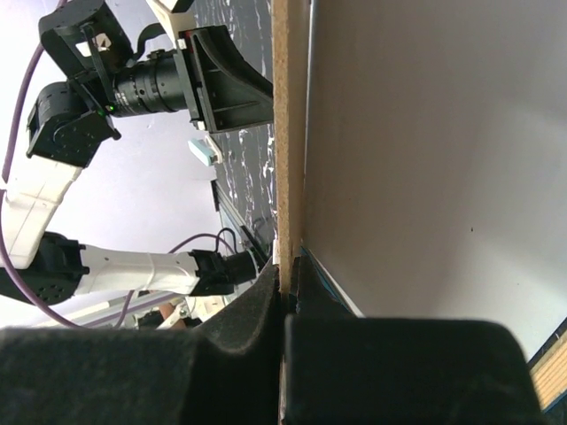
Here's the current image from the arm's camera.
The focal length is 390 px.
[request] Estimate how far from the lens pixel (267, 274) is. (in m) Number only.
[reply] 0.118
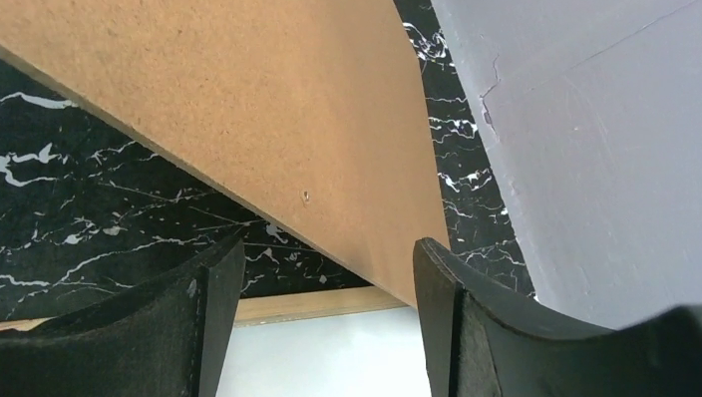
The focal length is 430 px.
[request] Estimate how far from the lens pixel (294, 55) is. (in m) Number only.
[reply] 0.167
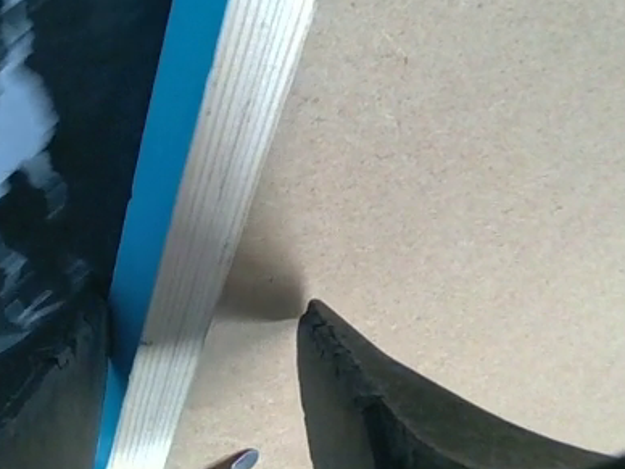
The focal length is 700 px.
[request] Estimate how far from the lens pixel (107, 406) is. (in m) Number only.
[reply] 0.147
